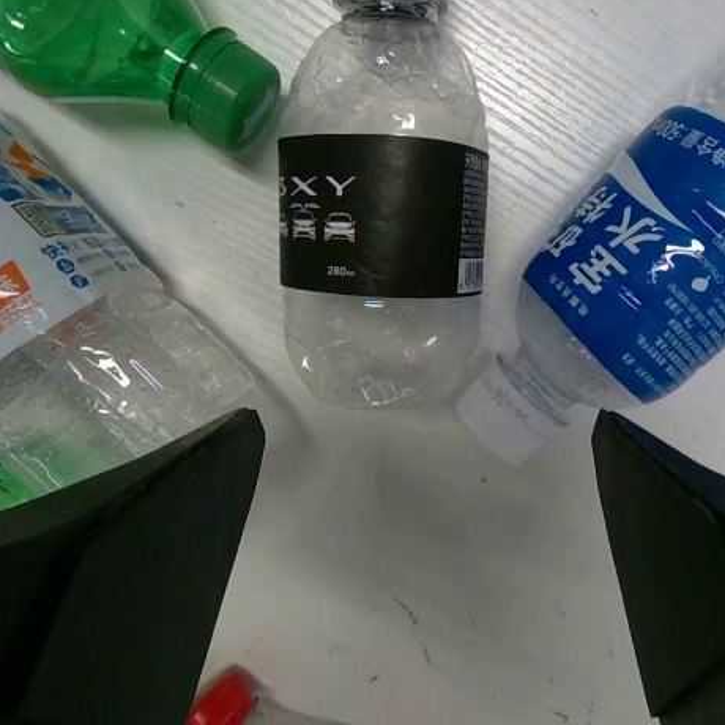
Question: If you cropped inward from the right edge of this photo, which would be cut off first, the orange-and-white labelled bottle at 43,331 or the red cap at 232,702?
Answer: the red cap

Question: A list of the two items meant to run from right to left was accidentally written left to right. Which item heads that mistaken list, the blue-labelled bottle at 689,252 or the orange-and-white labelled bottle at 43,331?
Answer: the orange-and-white labelled bottle

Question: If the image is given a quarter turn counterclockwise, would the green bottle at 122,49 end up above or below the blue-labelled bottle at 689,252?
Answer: below

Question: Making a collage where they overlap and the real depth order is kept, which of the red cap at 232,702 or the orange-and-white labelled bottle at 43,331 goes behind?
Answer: the red cap

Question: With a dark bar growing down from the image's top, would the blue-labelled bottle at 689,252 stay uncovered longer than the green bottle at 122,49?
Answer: yes

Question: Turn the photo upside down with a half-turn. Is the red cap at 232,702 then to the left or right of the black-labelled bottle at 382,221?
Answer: right

